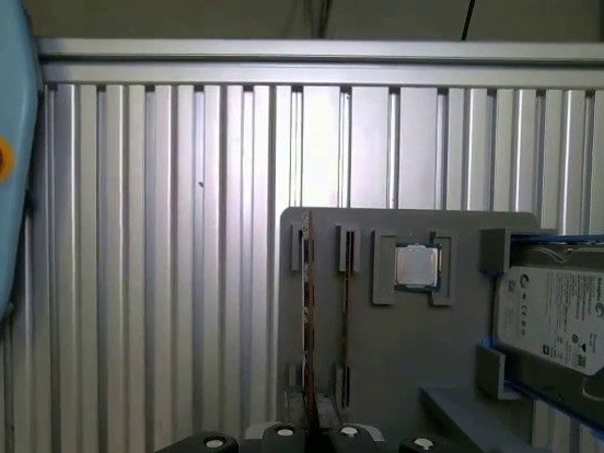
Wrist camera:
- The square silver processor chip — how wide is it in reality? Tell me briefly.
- 32 millimeters, roughly.
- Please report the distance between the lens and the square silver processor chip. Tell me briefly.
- About 336 millimeters from the camera.
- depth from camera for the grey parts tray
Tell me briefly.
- 347 millimeters or so.
